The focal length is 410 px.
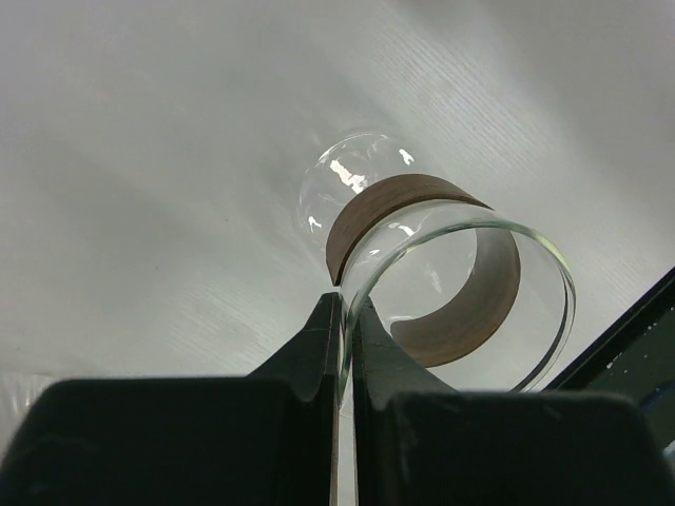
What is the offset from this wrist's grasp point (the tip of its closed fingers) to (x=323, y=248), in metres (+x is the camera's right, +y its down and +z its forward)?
(-0.015, -0.023, 0.148)

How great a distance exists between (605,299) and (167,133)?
1.175 ft

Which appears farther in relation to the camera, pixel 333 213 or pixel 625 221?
pixel 625 221

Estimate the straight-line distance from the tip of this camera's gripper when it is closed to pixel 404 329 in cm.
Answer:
4.2

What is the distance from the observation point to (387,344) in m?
0.10

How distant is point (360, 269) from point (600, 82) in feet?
0.83

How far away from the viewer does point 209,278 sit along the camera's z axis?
29.4cm

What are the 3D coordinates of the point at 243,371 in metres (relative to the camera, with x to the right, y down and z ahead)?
(-0.078, 0.092, 0.320)

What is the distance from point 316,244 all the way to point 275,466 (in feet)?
0.86

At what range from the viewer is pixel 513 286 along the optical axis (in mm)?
167

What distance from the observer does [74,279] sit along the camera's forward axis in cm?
28.4

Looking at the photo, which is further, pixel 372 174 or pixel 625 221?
pixel 625 221

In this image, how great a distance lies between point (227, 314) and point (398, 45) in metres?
0.22

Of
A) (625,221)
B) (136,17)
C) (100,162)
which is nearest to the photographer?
(136,17)

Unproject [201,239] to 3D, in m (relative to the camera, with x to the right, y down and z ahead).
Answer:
(-0.098, -0.010, 0.285)

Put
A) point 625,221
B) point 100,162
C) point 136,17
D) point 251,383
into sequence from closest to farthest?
point 251,383 < point 136,17 < point 100,162 < point 625,221

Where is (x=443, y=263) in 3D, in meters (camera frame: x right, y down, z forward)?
(0.069, 0.006, 0.283)

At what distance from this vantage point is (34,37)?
0.780 feet

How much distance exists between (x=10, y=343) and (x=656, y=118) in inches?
19.45

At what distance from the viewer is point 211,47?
0.25 metres

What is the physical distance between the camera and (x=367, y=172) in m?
0.28

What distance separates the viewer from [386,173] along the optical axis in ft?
0.94

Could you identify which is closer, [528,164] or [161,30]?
[161,30]

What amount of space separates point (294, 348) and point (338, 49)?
0.22m

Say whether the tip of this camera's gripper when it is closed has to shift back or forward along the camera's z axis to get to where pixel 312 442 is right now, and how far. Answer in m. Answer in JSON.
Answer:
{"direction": "back", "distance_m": 0.096}

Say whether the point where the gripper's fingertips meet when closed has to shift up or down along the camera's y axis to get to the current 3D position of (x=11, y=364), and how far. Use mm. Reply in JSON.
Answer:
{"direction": "down", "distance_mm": 61}

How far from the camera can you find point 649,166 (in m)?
0.31
